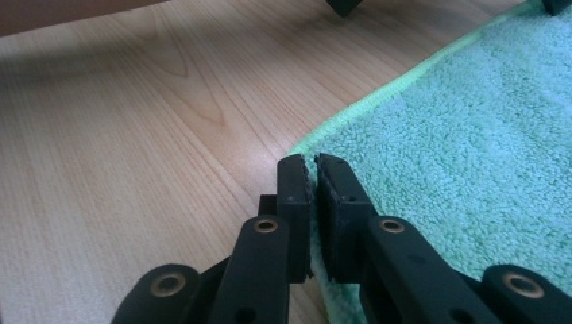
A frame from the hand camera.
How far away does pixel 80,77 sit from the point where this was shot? about 15.5 cm
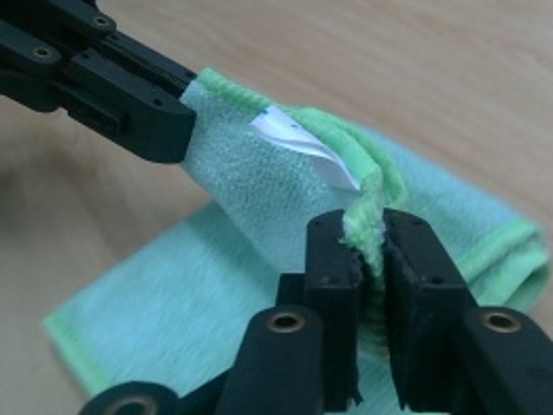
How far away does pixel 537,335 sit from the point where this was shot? about 6.1 cm
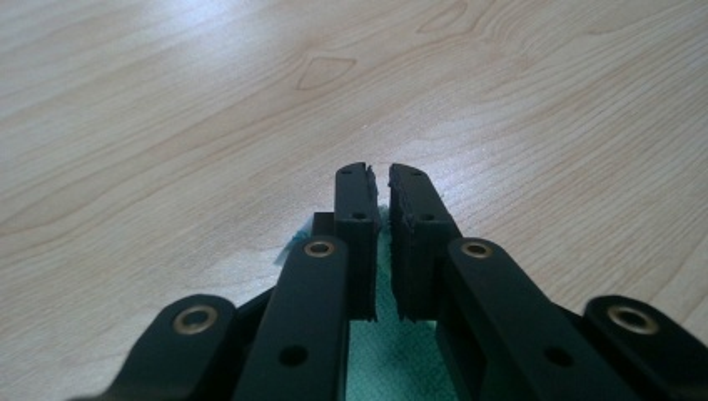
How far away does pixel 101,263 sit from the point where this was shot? about 12.4 cm
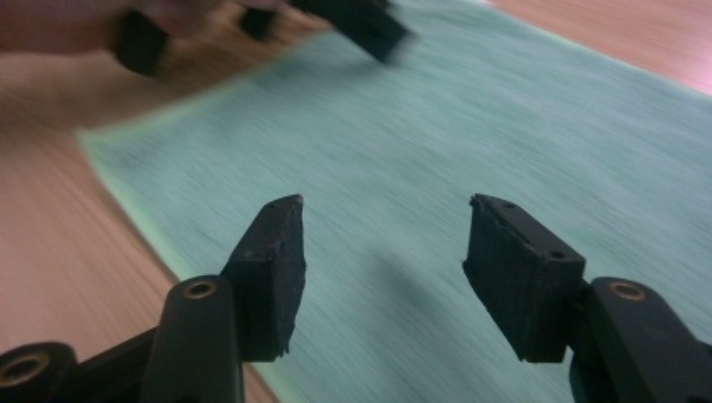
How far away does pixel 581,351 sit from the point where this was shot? about 6.6 cm
